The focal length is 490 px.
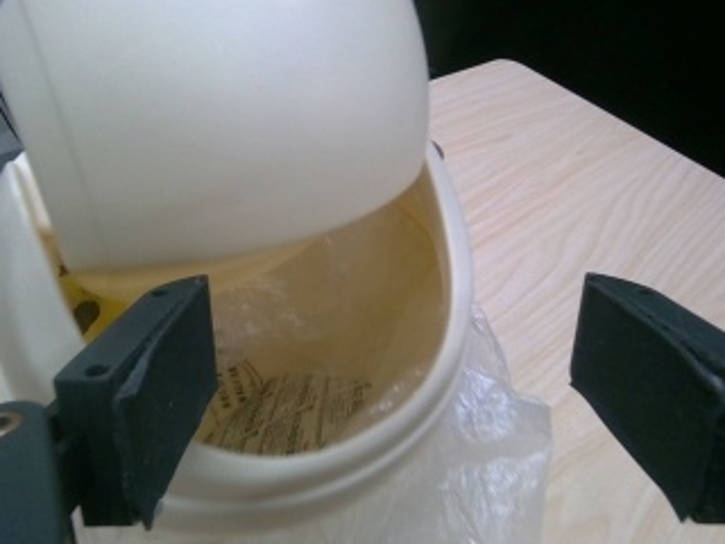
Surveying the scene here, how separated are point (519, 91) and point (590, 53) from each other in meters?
0.460

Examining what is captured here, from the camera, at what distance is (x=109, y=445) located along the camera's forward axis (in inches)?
2.44

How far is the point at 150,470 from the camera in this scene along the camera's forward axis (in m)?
0.068

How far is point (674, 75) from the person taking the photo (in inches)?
31.36

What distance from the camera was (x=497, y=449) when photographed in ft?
0.507

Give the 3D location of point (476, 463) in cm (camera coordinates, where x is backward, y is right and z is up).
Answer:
(-15.0, 3.5, -5.8)

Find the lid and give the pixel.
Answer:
(207, 112)

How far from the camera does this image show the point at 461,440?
147mm

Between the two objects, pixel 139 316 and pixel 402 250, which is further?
pixel 402 250

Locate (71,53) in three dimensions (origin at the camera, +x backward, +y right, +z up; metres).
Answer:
(-0.090, -0.055, 0.041)

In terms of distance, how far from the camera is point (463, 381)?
151 millimetres

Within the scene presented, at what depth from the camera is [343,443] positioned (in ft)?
0.349

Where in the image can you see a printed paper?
[286, 413]

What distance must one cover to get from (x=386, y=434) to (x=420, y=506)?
42mm

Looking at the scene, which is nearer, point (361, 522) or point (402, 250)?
point (361, 522)

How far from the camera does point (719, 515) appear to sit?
6.9cm

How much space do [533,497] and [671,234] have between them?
1.127 feet

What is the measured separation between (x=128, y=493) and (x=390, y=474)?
0.070 metres
